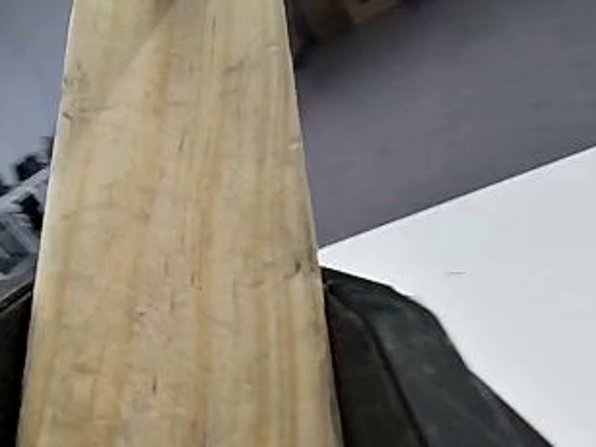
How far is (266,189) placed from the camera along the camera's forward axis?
3.42 inches

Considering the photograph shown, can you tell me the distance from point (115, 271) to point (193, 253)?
0.011 metres

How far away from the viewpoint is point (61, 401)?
2.67 inches

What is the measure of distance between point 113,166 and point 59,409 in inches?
1.43

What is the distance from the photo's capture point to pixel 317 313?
77 millimetres

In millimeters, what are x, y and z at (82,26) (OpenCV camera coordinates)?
(-36, -33, 96)

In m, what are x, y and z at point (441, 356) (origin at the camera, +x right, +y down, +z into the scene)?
(0.015, 0.015, 0.068)

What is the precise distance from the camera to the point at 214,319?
7.5 cm

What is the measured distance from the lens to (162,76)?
94 millimetres

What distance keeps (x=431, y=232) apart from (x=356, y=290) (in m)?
0.419

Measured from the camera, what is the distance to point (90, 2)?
0.098 m

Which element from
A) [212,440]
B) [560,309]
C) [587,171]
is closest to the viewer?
[212,440]

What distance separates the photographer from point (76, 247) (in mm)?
78

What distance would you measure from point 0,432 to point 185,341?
25 millimetres

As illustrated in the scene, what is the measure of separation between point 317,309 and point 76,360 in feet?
0.104

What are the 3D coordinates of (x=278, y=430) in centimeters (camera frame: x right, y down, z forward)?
(-0.2, 2.5, 7.0)

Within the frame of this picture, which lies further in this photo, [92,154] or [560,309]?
[560,309]

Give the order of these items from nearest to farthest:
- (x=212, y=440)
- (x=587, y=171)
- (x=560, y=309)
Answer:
(x=212, y=440) < (x=560, y=309) < (x=587, y=171)

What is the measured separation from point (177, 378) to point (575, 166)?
444mm

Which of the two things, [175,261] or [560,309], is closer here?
[175,261]

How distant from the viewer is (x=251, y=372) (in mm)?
72

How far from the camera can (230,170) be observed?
8.8 cm
